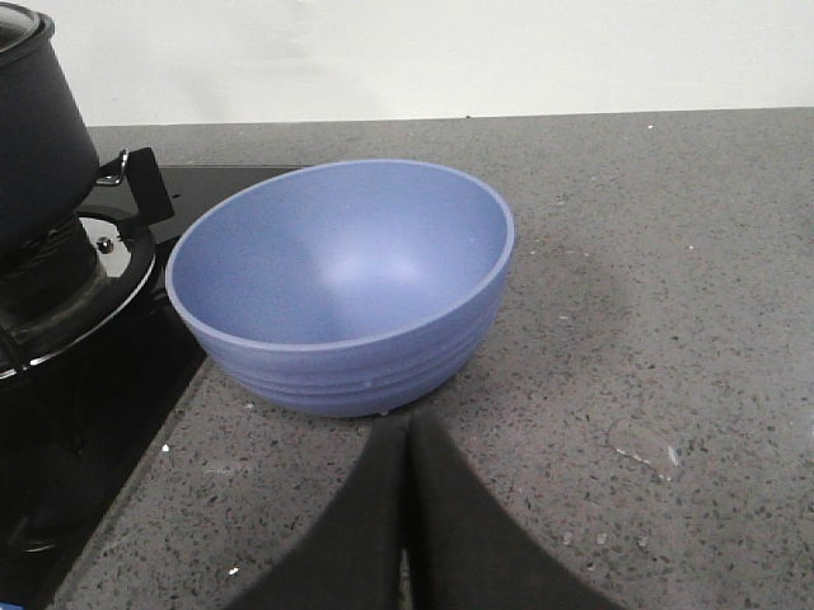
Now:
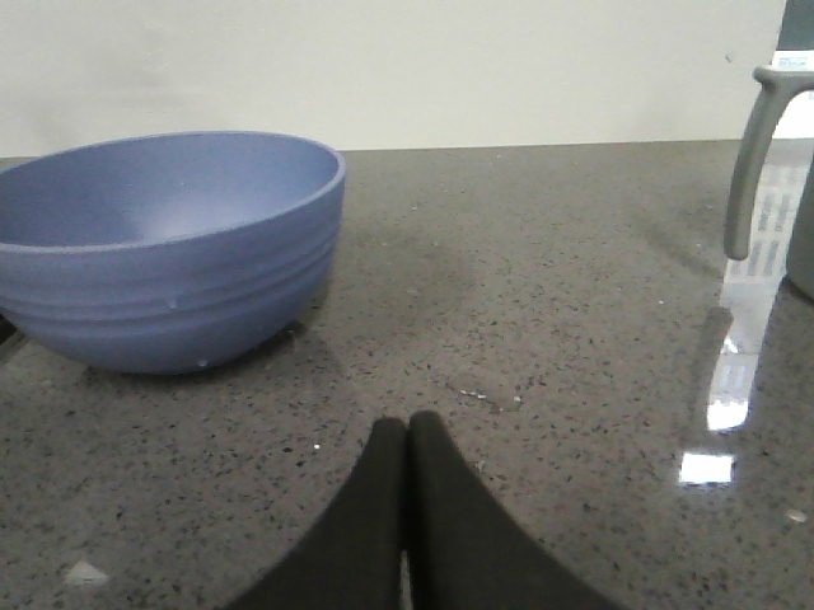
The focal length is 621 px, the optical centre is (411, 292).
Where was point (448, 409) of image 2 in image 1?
[609, 473]
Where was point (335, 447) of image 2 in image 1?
[505, 506]
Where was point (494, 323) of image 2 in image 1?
[651, 366]
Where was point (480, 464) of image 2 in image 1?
[643, 541]
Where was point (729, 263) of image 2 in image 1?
out of view
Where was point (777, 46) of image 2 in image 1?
out of view
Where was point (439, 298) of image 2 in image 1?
[593, 328]
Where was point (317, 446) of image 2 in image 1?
hidden
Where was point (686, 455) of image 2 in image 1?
out of view
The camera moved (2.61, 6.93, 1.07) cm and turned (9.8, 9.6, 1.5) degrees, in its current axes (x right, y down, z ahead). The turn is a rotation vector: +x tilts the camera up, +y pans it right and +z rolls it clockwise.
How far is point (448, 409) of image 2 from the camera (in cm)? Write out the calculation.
Same point in image 1: (609, 473)
Lens distortion: small
With the camera's turn undone = (609, 473) rotated by (-9.8, -9.6, -1.5) degrees = (514, 581)
Disparity in y = 581 - 409 = 172 px
Pixels from centre = 581 - 292 = 289 px
Depth = (focal length · move down - pixels from centre · move ahead) / disparity = (621 · 6.93 - 289 · 1.07) / 172 = (4303.53 - 309.23) / 172 = 3994.3 / 172 = 23.2 cm
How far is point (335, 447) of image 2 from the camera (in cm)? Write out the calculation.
Same point in image 1: (505, 506)
Lens distortion: small
With the camera's turn undone = (505, 506) rotated by (-9.8, -9.6, -1.5) degrees = (411, 629)
Disparity in y = 629 - 447 = 182 px
Pixels from centre = 629 - 292 = 337 px
Depth = (focal length · move down - pixels from centre · move ahead) / disparity = (621 · 6.93 - 337 · 1.07) / 182 = (4303.53 - 360.59) / 182 = 3942.94 / 182 = 21.7 cm
